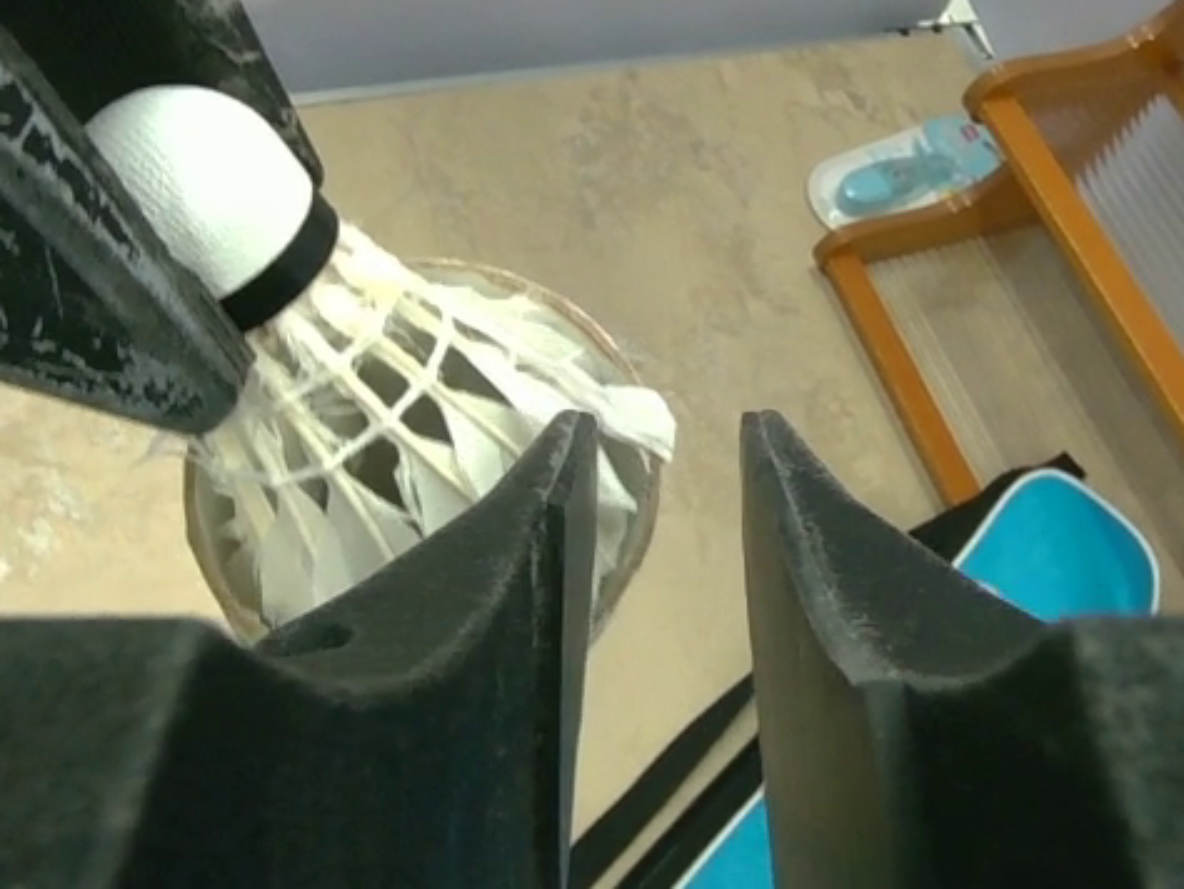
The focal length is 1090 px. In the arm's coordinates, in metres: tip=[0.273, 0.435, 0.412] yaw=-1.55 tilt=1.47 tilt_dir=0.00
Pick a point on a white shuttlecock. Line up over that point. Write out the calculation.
White shuttlecock: pixel (413, 375)
Where the gripper would land: (652, 459)
Error right in the image ≈ -0.034 m
Error up in the image ≈ 0.000 m
Image right, in the arm's axes = (cos(yaw), sin(yaw)) = (cos(-1.55), sin(-1.55)) = (0.021, -1.000)
Image up, in the arm's axes = (-sin(yaw), cos(yaw)) = (1.000, 0.021)
Move = error right × image right + error up × image up = -0.034 × (0.021, -1.000) + 0.000 × (1.000, 0.021) = (-0.001, 0.034) m
New position = tip + move = (0.273, 0.435) + (-0.001, 0.034) = (0.272, 0.469) m
Distance to move = √((-0.001)² + 0.034²) = 0.034 m
Lined up before the move (within 0.02 m)? 0.034 ≥ 0.02, so no
